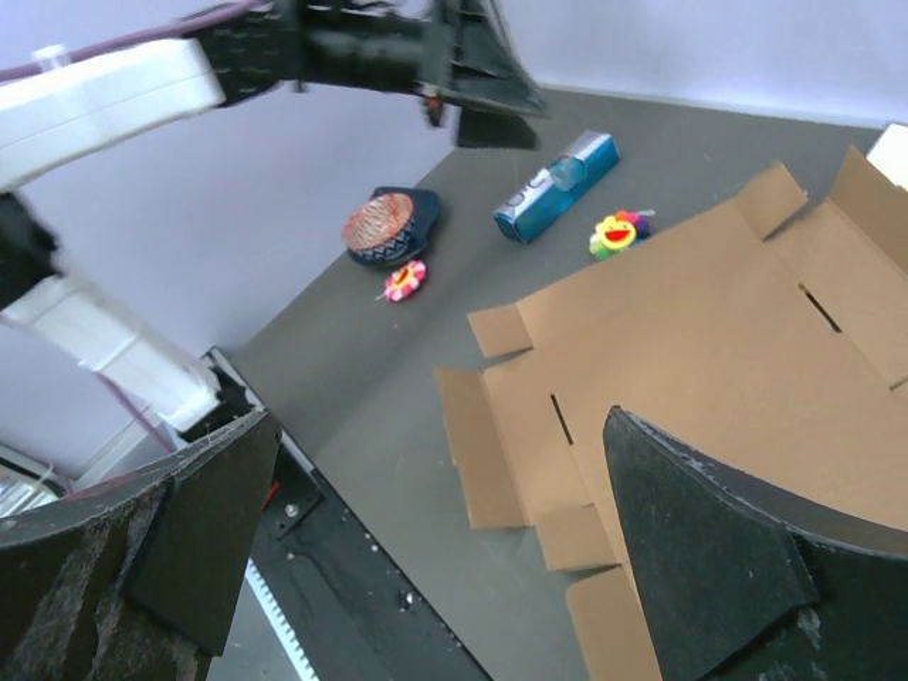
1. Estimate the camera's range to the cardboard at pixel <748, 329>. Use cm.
54
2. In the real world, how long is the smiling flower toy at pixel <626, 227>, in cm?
7
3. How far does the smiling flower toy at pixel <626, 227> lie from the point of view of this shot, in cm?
66
